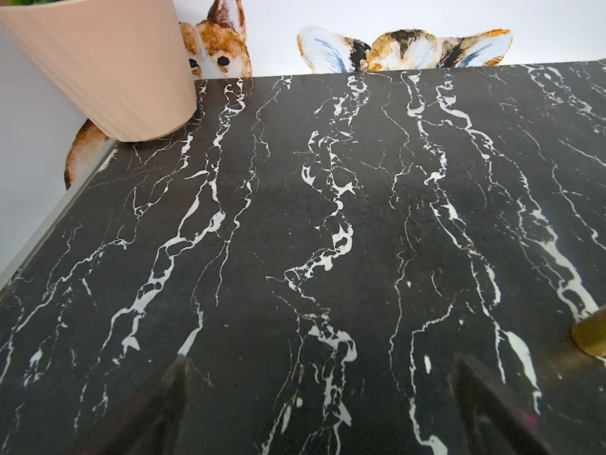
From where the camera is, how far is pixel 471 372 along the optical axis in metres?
0.085

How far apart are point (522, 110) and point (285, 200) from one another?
0.270 m

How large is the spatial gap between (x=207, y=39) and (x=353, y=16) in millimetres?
197

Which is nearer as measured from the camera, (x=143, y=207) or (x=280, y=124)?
(x=143, y=207)

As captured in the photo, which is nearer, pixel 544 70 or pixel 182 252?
pixel 182 252

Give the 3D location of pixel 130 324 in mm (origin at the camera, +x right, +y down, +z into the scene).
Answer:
(-110, 58, 186)

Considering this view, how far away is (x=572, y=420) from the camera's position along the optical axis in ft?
0.405

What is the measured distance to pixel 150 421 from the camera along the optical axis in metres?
0.079

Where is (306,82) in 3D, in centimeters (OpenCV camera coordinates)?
(0.6, -17.8, 34.8)

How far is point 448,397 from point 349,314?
0.065m

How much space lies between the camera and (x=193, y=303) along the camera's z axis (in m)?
0.188

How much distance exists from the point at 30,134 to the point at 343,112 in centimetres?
32.9

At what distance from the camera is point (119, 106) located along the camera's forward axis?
267 mm

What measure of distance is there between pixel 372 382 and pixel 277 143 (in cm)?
21.8

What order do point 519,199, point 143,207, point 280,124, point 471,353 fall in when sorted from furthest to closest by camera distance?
point 280,124
point 143,207
point 519,199
point 471,353

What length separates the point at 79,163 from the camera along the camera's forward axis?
32.9cm

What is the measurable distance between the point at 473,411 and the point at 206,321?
5.91 inches

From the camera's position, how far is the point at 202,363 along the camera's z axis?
0.165 metres

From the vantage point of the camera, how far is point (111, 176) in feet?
0.914

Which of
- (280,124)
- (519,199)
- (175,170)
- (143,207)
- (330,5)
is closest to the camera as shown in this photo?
(519,199)

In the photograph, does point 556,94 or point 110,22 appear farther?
point 556,94

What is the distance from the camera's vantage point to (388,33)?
34.2cm

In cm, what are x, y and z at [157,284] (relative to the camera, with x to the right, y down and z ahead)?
(-10.1, 3.7, 20.0)
